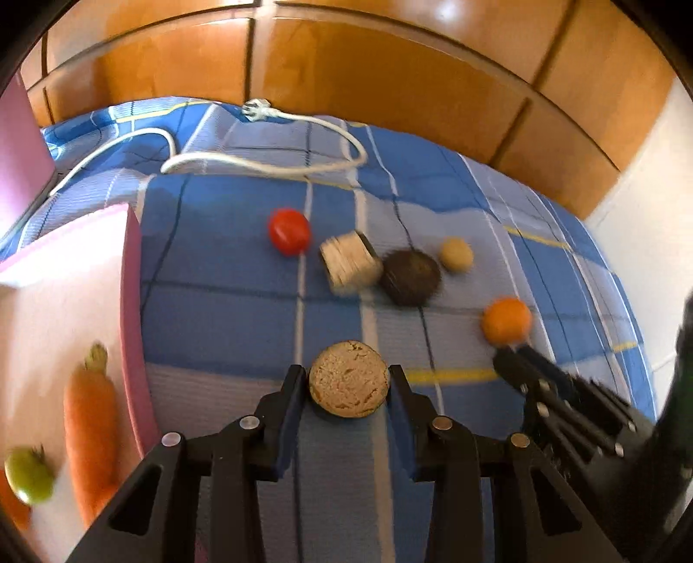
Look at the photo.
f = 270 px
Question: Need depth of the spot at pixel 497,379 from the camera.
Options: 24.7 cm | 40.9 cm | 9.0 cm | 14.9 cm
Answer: 14.9 cm

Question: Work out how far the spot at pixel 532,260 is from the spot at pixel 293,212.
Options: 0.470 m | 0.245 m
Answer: 0.245 m

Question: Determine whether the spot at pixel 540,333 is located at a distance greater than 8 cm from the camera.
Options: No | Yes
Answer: Yes

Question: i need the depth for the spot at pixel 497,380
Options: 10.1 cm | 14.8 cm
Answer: 14.8 cm

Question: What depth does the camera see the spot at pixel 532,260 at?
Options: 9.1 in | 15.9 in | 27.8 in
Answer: 9.1 in

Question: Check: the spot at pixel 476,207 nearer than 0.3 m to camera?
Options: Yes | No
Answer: Yes

